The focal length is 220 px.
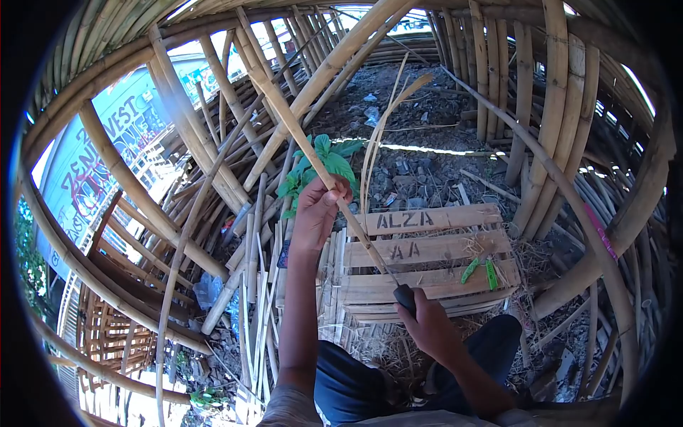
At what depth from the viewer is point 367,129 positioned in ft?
6.410

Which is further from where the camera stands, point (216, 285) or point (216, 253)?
point (216, 253)

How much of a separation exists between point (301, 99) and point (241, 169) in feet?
3.700

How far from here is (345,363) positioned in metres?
0.475

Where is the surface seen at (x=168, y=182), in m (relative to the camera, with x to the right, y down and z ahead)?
(-2.393, -0.358, 2.137)

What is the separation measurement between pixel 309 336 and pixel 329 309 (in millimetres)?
697

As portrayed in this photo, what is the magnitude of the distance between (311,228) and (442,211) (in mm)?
601

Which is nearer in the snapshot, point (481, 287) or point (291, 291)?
point (291, 291)

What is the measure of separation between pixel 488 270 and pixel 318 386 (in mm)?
610

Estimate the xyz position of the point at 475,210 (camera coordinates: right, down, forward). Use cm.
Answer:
(46.8, 0.3, 71.7)

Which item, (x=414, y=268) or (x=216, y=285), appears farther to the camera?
(x=216, y=285)

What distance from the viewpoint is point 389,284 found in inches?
25.07

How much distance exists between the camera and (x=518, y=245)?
89.8 cm

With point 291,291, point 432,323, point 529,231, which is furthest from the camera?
point 529,231

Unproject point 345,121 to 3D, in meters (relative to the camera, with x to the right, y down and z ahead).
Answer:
(-0.041, -0.931, 2.178)

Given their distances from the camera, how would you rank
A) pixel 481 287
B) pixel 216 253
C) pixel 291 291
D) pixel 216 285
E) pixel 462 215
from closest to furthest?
pixel 291 291 < pixel 481 287 < pixel 462 215 < pixel 216 285 < pixel 216 253

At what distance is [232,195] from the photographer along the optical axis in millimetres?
1366

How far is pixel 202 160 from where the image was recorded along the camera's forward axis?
113.0 centimetres

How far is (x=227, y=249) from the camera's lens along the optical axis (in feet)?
4.651

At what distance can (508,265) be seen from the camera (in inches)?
22.17

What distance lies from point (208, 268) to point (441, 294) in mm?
1297

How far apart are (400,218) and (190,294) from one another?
1.500m

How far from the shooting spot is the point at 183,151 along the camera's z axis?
2059 millimetres
